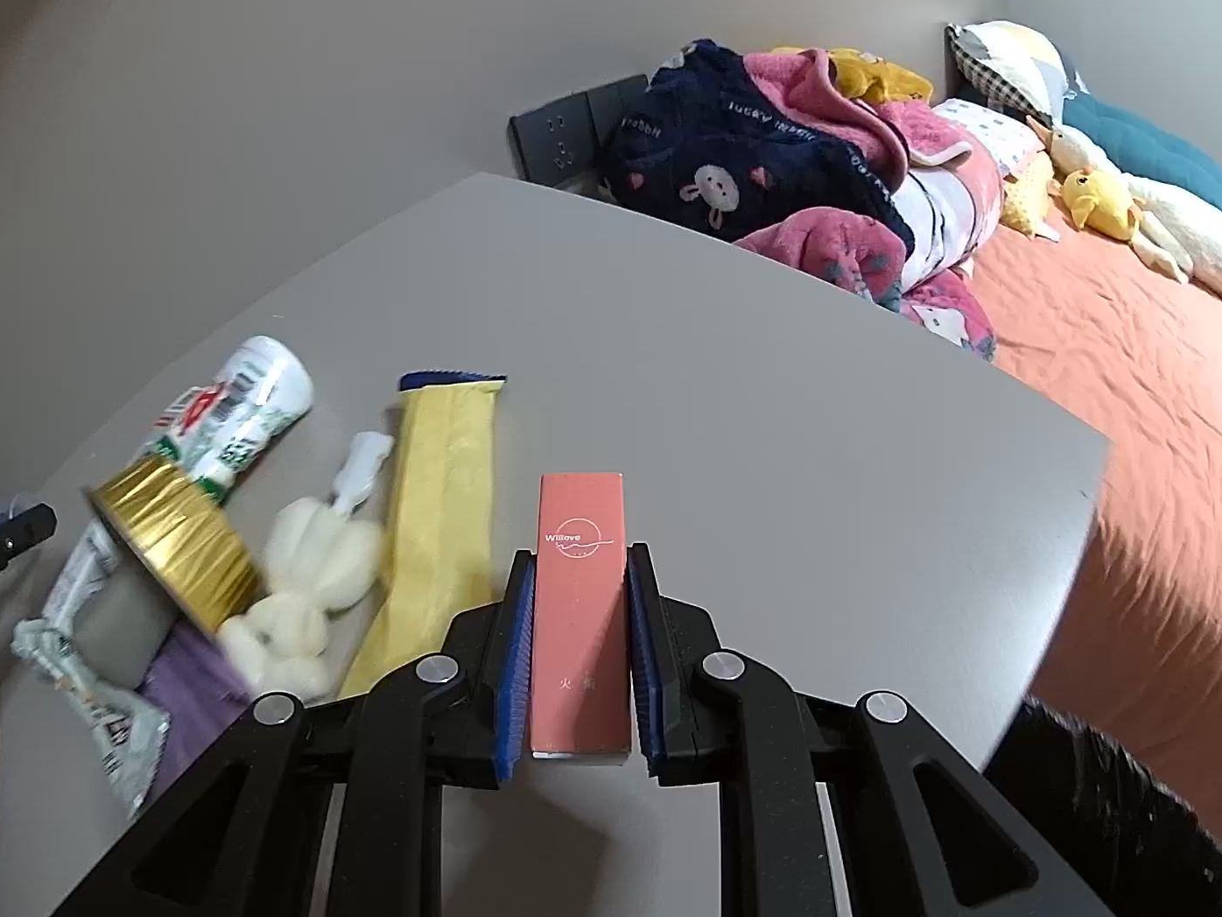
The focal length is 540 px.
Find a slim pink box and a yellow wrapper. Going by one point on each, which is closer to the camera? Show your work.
Slim pink box: pixel (578, 618), depth ~ 10.1 cm
Yellow wrapper: pixel (437, 563), depth ~ 15.2 cm
Compare the depths: 10.1 < 15.2
Closer: slim pink box
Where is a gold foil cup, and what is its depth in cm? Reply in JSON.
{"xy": [150, 504], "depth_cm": 12.9}
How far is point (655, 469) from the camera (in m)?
0.19
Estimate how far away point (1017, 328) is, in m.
0.55
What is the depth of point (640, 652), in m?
0.09
